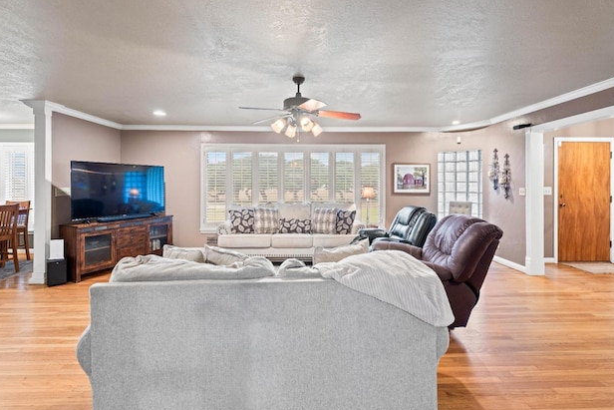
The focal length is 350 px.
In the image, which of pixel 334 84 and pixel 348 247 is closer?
pixel 348 247

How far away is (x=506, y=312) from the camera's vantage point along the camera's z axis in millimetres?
3713

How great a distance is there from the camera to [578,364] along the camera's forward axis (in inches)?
104

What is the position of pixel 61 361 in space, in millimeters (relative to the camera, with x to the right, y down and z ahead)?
(-1895, 1206, 2689)

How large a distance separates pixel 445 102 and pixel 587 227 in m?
3.62

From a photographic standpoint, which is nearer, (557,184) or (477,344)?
(477,344)

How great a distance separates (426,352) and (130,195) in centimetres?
564

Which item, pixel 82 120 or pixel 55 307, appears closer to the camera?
pixel 55 307

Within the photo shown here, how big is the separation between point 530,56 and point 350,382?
3.27 m

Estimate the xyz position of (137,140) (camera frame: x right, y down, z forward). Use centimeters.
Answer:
(-334, -128, 685)

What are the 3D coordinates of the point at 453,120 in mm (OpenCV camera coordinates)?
(2660, -1544, 6363)

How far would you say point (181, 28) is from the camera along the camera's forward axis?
8.69ft

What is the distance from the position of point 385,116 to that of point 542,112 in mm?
2289

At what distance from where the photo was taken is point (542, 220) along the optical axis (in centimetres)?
537

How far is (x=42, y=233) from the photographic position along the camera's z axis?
495 cm

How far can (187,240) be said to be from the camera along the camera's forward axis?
23.0 feet

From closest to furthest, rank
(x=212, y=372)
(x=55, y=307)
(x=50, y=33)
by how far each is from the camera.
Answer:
(x=212, y=372)
(x=50, y=33)
(x=55, y=307)

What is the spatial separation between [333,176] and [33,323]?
17.0 ft

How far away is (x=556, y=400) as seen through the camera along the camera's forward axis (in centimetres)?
219

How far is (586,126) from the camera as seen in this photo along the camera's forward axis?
605cm

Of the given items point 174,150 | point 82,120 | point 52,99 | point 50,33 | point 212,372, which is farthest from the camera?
point 174,150

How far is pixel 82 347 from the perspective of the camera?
1714mm

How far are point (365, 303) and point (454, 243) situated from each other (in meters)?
1.59
